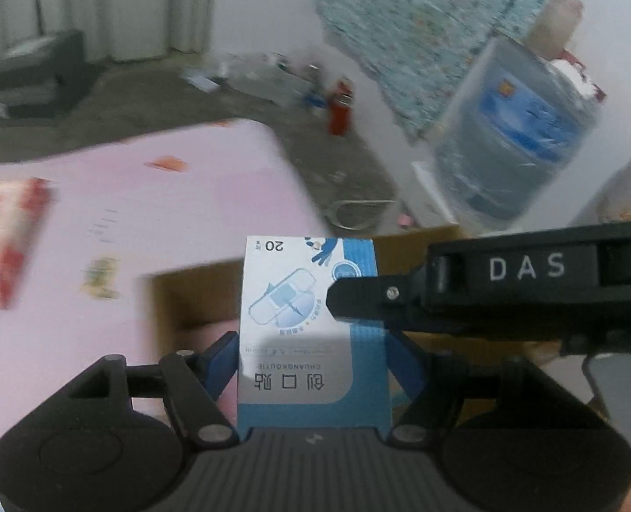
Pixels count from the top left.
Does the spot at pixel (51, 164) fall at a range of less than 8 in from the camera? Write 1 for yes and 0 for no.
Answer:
0
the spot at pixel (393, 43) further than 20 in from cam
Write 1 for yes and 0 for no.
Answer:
1
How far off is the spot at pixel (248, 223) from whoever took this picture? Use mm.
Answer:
It's roughly 420 mm from the lens.
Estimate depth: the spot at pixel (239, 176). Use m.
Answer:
It's about 0.467 m away.
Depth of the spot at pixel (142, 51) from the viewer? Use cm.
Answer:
About 157.9 cm from the camera.
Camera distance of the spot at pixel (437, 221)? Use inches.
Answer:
The spot at pixel (437, 221) sits about 28.7 in away.
